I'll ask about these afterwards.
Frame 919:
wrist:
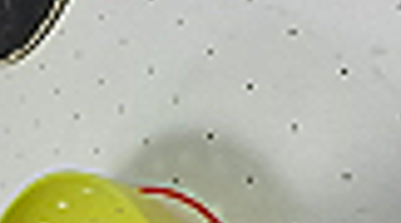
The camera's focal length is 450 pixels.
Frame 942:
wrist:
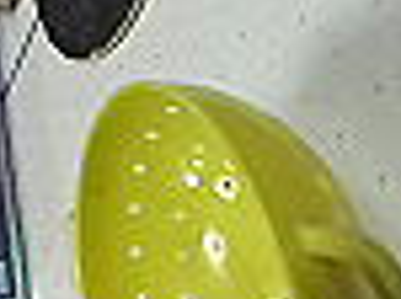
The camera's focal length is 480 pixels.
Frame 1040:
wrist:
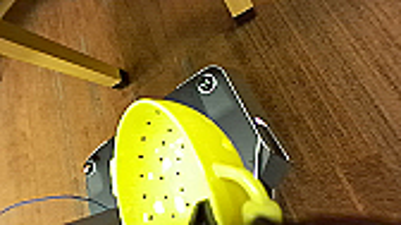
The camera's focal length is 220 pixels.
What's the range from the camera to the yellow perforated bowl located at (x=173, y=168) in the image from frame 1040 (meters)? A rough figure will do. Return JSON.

{"answer_m": 0.20}

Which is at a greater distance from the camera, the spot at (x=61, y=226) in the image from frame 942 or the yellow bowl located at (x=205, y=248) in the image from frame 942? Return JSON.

{"answer": "spot at (x=61, y=226) in the image from frame 942"}

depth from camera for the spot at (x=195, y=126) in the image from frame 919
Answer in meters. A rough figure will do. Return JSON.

{"answer_m": 0.19}

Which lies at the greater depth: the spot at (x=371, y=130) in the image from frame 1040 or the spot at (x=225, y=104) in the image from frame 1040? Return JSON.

{"answer": "spot at (x=371, y=130) in the image from frame 1040"}

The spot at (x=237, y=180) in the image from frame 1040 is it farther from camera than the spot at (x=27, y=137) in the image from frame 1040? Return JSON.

{"answer": false}

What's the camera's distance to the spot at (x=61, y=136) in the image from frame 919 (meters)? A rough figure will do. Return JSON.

{"answer_m": 0.25}

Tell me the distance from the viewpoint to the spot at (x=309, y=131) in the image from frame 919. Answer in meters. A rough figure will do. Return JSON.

{"answer_m": 0.16}

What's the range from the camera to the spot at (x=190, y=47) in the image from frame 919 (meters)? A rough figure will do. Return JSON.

{"answer_m": 0.20}

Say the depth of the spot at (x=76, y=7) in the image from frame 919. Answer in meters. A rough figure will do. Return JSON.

{"answer_m": 0.26}

